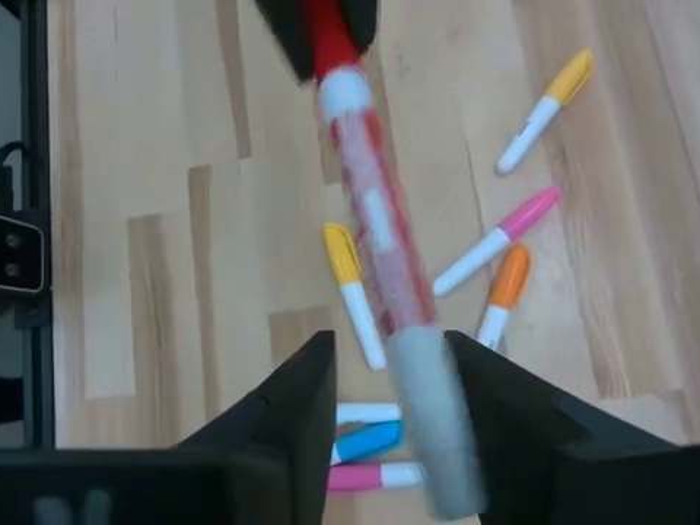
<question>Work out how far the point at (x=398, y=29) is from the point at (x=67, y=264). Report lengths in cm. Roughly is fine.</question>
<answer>26</answer>
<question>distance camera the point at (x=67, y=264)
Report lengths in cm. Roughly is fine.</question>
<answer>30</answer>
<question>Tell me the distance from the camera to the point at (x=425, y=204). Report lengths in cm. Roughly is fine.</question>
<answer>29</answer>
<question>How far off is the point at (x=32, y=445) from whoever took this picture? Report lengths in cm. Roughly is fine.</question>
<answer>29</answer>
